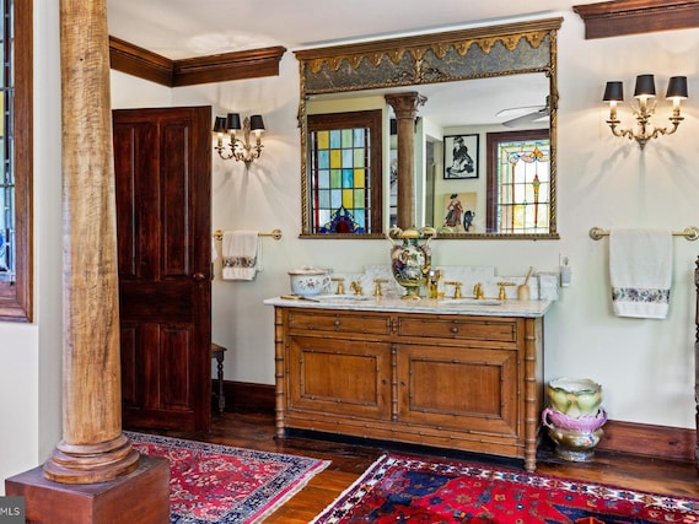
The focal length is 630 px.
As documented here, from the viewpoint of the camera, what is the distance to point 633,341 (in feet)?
12.2

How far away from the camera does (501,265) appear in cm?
399

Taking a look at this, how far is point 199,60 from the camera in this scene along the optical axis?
187 inches

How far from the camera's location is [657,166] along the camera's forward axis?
365 cm

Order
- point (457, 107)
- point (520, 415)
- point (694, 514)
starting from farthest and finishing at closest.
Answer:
1. point (457, 107)
2. point (520, 415)
3. point (694, 514)

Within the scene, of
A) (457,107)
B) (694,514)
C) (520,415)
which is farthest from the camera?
(457,107)

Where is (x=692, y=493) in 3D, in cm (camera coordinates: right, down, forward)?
(166, 113, 313)

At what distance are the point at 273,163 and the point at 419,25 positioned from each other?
1.40 meters

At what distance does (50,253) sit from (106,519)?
1096mm

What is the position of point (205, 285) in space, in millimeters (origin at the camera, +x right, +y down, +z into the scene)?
(-917, 149, 4024)

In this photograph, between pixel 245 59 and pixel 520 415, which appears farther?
pixel 245 59

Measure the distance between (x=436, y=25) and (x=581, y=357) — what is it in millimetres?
2228

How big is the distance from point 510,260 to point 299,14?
198 cm

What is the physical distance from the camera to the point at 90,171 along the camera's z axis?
213 cm

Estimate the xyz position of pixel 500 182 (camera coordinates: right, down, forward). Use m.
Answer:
(0.93, -0.49, 3.95)

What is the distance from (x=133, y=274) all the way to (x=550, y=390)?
2.69 meters

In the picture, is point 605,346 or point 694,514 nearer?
point 694,514

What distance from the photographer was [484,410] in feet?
11.4

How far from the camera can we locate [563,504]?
2943 millimetres

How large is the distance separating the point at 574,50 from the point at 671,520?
258cm

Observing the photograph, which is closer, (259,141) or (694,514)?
(694,514)

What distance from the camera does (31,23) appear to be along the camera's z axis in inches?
99.1

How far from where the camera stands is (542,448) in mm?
3710
